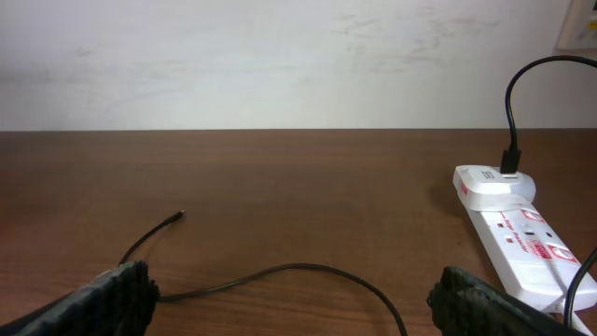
Question: Please estimate the fingertips' distance from the white adapter @ x=535, y=262. Use mm. No need to be exact. Number only.
Answer: 283

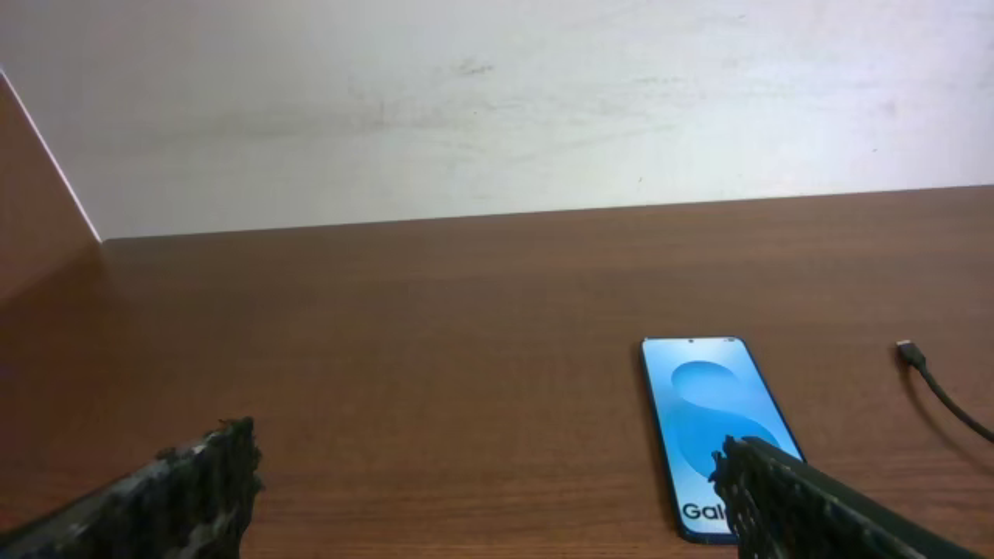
Question: Please estimate the fingertips' distance from the phone. Use mm. No need to be exact. Number only.
Answer: 270

